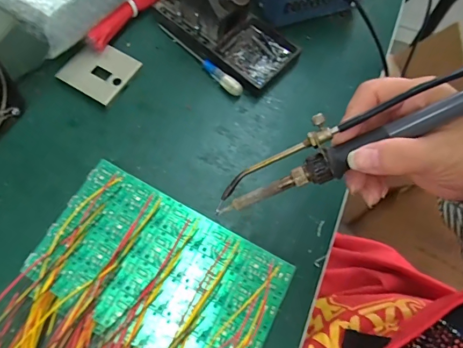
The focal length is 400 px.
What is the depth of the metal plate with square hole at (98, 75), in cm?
41.9
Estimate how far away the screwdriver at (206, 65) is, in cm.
43.3
